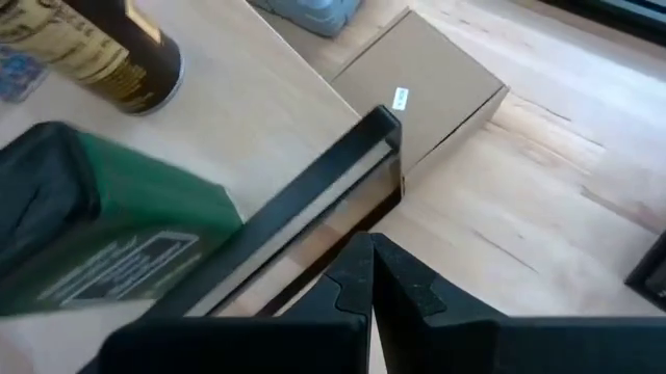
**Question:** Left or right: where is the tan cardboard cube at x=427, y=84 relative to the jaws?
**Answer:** right

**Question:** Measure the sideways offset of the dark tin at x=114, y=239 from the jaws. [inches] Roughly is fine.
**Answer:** 3 to the left

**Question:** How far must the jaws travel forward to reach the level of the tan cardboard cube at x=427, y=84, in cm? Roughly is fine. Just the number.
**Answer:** 17

